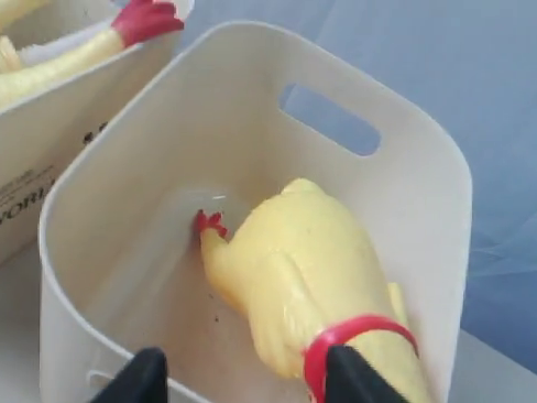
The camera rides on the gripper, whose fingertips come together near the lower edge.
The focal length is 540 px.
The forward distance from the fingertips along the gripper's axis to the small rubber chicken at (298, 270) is 11.6 cm.
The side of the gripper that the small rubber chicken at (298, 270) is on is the right.
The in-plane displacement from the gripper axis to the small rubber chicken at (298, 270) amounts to 2.5 cm to the right and 2.3 cm down.
